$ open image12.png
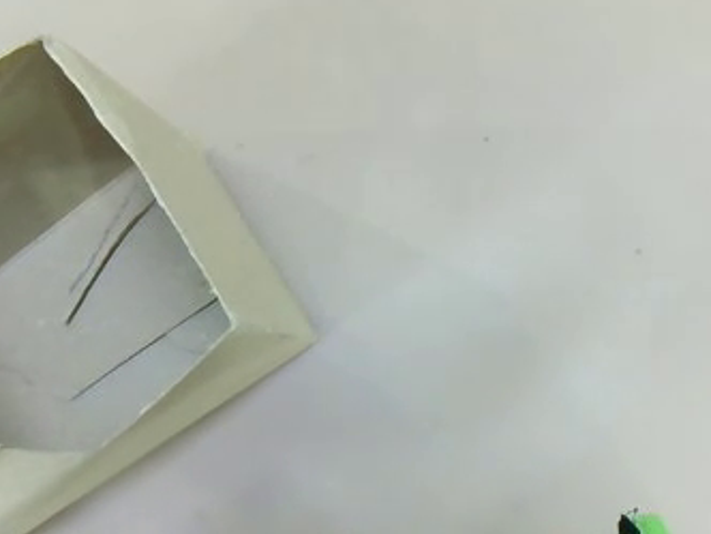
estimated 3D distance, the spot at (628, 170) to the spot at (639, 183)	0.5 cm
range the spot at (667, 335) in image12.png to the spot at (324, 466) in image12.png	11.4 cm
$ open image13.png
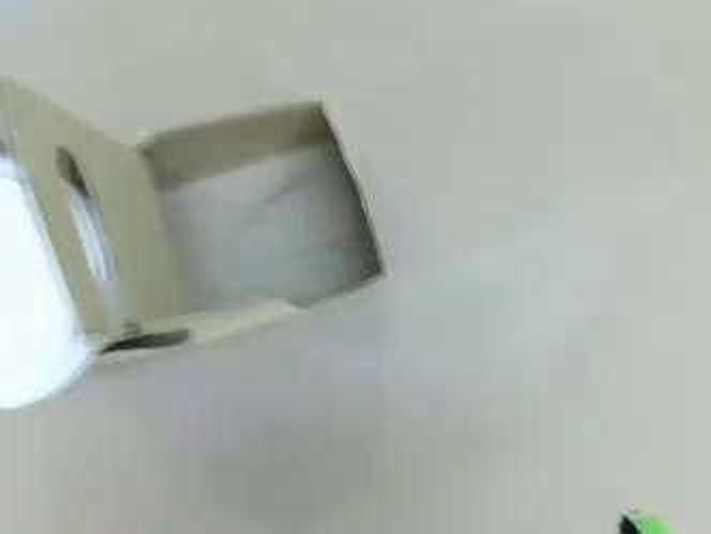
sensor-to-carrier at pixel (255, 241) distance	42.9 cm
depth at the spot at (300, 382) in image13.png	42.3 cm
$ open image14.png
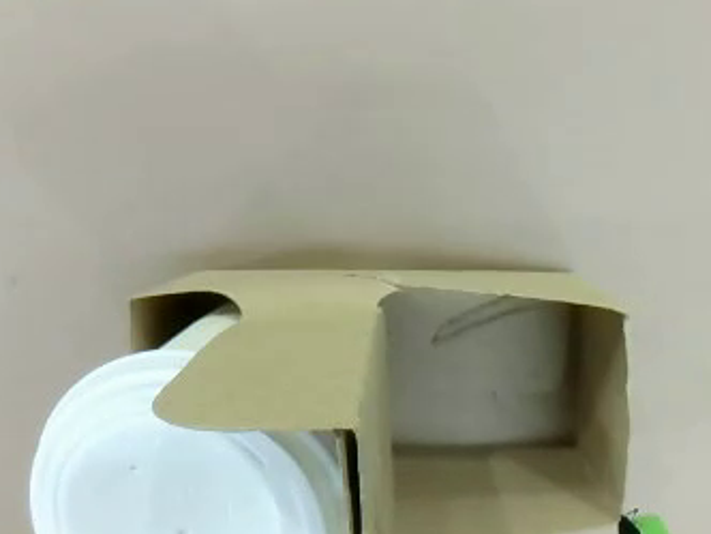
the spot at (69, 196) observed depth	35.6 cm
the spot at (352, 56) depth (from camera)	34.8 cm
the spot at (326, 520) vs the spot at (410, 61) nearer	The spot at (326, 520)
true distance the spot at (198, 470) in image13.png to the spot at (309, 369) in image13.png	8.6 cm
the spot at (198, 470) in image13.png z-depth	42.0 cm
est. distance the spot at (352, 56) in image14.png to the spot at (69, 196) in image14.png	14.8 cm
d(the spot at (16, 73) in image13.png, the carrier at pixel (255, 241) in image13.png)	18.7 cm
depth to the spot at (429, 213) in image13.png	42.9 cm
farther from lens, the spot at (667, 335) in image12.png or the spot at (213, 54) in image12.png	The spot at (213, 54) in image12.png
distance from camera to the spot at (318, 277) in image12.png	24.3 cm
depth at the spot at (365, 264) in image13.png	42.7 cm
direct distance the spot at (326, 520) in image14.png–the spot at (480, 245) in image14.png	17.6 cm
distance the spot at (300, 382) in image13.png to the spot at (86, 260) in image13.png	20.8 cm
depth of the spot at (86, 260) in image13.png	23.3 cm
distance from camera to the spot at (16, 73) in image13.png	44.0 cm
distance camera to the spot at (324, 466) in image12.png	23.3 cm
